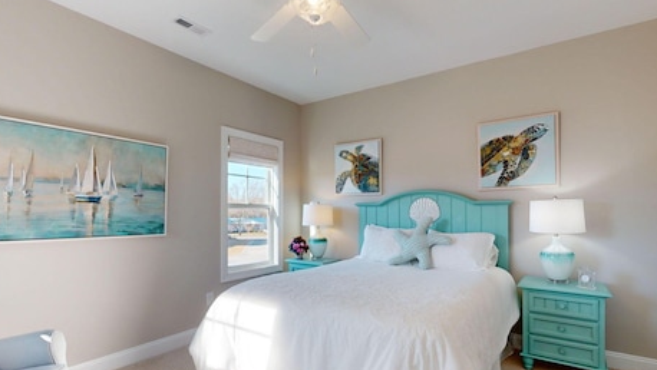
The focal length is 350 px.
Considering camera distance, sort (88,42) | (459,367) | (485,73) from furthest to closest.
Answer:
1. (485,73)
2. (88,42)
3. (459,367)

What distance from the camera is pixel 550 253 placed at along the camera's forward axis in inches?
110

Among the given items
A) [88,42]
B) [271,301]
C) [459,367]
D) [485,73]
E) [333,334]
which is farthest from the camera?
[485,73]

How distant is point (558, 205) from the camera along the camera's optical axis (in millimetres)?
2705

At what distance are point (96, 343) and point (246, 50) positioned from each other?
278cm

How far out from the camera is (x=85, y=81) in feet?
8.97

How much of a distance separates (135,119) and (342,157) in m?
2.30

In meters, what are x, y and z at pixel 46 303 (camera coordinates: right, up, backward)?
(-2.03, -0.86, -2.40)

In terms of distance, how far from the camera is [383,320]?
1.67 meters

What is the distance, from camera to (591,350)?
2.47 meters

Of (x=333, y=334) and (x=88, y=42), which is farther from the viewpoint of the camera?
(x=88, y=42)

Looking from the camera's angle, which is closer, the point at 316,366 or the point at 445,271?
the point at 316,366

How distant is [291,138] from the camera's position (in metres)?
4.68

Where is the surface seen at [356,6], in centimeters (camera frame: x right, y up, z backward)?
(20, 126, -261)

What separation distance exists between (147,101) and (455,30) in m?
2.69

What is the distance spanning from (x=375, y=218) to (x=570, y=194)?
185 cm

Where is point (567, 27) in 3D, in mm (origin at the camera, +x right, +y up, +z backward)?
(1917, 1247, -2945)

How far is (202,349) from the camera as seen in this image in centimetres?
224

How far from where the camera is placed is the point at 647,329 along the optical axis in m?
2.67

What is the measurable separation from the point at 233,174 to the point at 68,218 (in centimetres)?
167

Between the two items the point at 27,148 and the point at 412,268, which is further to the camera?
the point at 412,268

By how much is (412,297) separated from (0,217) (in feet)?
8.82

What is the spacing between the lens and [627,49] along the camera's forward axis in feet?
9.54
